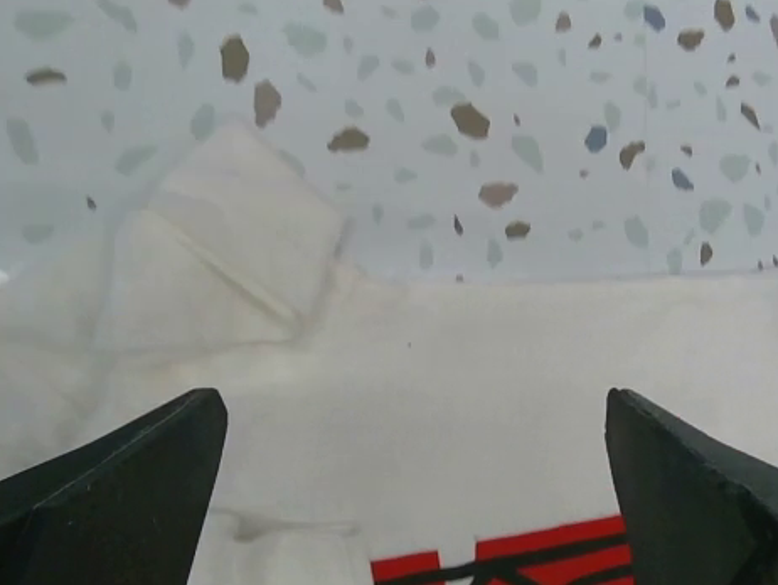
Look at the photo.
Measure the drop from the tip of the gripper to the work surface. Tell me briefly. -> The tips are 0.153 m up.
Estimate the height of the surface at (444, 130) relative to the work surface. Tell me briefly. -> It's 0.000 m up.
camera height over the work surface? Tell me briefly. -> The camera is at 0.297 m.
